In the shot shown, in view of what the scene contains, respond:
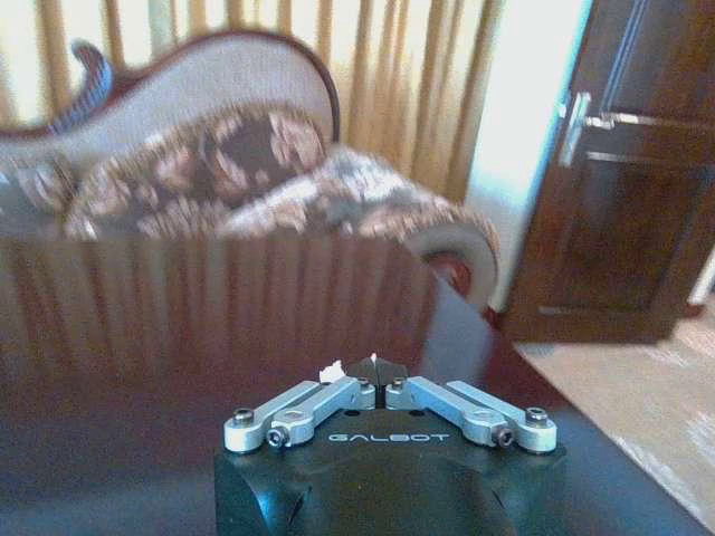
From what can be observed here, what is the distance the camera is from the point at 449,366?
12.15 inches

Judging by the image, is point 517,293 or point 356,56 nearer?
point 517,293

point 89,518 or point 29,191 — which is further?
point 29,191

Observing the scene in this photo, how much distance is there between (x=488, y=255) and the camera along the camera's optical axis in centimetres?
98.1

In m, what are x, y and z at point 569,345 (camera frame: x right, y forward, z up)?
(0.943, 1.894, -0.326)

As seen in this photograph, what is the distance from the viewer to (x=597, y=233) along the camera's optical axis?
5.541 ft

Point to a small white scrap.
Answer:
(332, 369)

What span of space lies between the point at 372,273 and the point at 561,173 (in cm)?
139.7

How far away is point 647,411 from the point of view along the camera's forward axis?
1557 millimetres

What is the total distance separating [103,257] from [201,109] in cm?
114.1

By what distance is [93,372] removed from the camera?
25.4 cm

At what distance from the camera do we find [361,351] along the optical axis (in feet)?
1.015

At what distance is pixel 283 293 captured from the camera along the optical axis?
366mm

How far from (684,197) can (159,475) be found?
2.029 m

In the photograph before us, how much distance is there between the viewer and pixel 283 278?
39.2 centimetres

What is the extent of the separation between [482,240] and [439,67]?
1627 millimetres

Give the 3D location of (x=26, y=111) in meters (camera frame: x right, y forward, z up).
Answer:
(-1.308, 1.737, 0.641)

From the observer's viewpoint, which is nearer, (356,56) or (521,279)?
(521,279)
